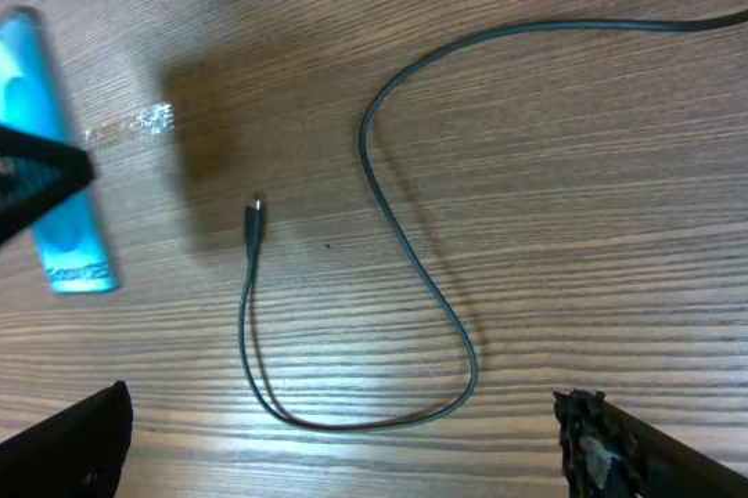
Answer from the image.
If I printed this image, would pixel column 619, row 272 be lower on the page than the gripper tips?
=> No.
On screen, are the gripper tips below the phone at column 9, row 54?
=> Yes.
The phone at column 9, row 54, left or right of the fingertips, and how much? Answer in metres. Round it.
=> 0.17 metres left.
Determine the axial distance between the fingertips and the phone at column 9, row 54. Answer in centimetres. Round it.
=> Roughly 17 centimetres.
